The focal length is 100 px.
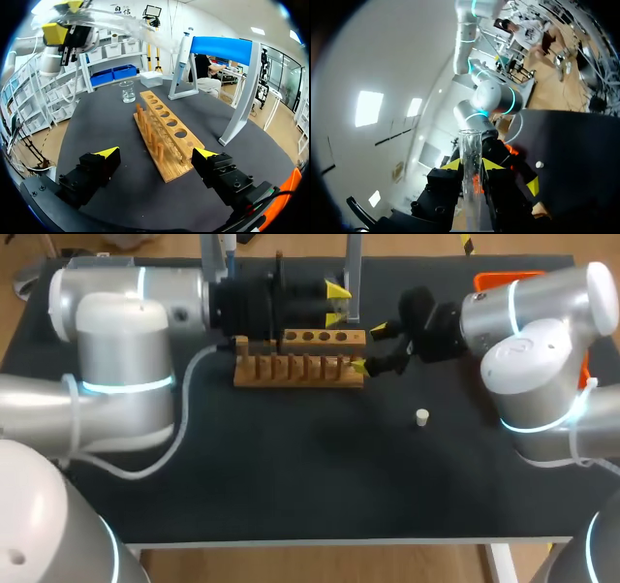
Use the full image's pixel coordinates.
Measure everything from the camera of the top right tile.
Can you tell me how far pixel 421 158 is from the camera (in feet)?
17.96

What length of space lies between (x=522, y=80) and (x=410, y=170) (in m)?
6.35

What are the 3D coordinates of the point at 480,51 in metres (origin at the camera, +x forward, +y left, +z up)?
(4.920, -0.570, 3.977)

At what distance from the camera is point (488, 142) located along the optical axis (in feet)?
0.83

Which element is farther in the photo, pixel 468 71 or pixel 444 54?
pixel 444 54

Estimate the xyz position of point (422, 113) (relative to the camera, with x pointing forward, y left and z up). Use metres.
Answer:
(3.606, 1.848, 0.278)

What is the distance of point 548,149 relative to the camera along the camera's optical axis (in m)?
0.28

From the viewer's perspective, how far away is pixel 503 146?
258 millimetres

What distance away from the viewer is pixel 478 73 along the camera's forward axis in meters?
0.47

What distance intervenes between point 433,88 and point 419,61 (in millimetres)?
1526

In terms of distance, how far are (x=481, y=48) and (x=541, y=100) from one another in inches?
199.01

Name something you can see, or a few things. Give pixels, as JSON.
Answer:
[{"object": "clear test tube", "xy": [470, 144]}]

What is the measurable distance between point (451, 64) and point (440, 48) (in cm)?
136.9

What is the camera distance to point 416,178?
14.503 ft

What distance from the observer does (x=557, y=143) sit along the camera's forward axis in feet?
0.82

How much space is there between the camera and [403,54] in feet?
4.42

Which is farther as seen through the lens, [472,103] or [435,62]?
[435,62]

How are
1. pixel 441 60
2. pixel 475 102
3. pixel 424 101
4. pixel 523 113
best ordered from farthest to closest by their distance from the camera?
1. pixel 424 101
2. pixel 441 60
3. pixel 523 113
4. pixel 475 102
